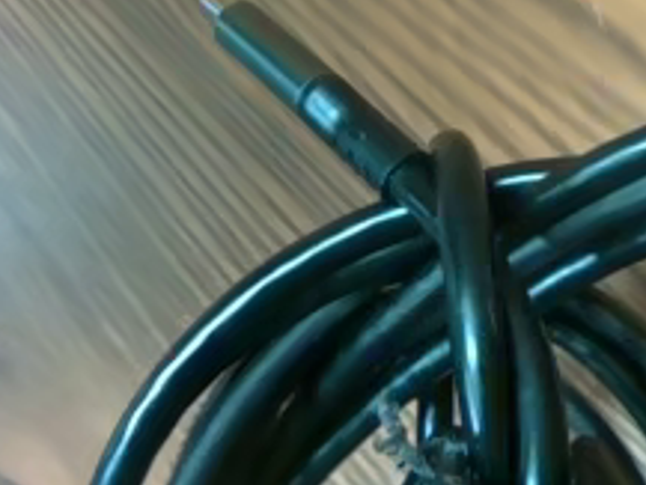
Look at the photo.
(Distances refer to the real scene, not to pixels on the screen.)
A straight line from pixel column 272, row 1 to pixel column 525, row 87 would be 3 in long.
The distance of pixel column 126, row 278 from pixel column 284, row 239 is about 2 in.
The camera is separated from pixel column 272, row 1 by 9 in.
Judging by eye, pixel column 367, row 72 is 8 in from the camera.
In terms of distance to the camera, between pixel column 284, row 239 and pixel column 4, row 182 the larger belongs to pixel column 4, row 182.
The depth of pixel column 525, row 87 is 7 in.
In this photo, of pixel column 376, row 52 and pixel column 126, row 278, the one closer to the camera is pixel column 376, row 52.
